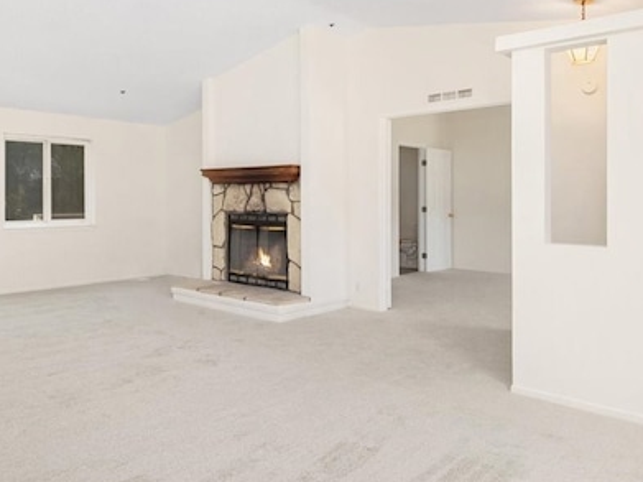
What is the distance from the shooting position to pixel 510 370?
13.4ft

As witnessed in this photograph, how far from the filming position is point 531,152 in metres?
3.52

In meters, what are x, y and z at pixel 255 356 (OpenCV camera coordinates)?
(-0.51, 0.87, 4.38)

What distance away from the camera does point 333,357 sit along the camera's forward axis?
437 cm

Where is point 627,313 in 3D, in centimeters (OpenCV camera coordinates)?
(164, 38, 323)

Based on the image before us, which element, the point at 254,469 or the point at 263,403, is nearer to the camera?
the point at 254,469

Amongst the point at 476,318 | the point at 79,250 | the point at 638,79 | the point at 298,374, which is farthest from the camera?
the point at 79,250

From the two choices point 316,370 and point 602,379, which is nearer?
point 602,379

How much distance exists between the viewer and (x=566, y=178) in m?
5.50

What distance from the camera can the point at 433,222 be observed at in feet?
30.6

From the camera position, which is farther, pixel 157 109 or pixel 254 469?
pixel 157 109

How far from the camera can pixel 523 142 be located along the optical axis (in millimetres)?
3553

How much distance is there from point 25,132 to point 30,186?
2.46ft

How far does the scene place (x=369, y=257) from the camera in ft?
20.6

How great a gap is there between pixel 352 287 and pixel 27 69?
4300 millimetres

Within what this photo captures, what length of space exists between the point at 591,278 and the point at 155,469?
252 centimetres

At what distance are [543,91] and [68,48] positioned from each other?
15.1 ft

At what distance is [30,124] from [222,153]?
8.62 feet

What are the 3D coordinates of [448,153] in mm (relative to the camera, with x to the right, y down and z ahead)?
(2087, -1461, 9570)

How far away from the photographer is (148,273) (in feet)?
29.0

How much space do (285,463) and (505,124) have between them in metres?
7.71

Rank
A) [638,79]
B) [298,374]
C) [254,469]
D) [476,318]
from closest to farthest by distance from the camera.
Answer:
[254,469], [638,79], [298,374], [476,318]

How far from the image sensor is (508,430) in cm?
306
